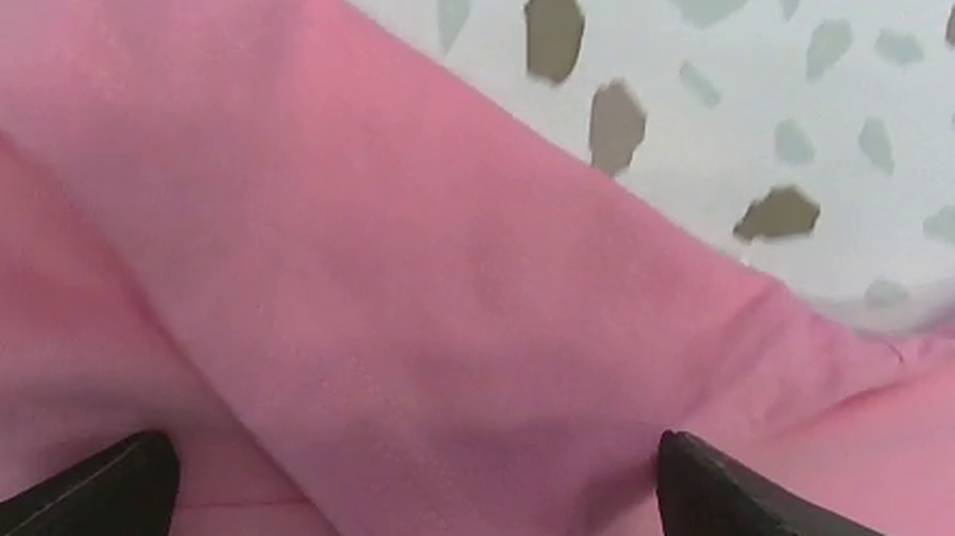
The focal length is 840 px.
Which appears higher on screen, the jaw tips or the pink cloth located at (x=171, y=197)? the pink cloth located at (x=171, y=197)
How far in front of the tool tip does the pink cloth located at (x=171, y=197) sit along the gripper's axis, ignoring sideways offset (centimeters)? 2.9
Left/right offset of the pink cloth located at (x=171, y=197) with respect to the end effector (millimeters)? 41 to the left
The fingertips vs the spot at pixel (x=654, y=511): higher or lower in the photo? higher
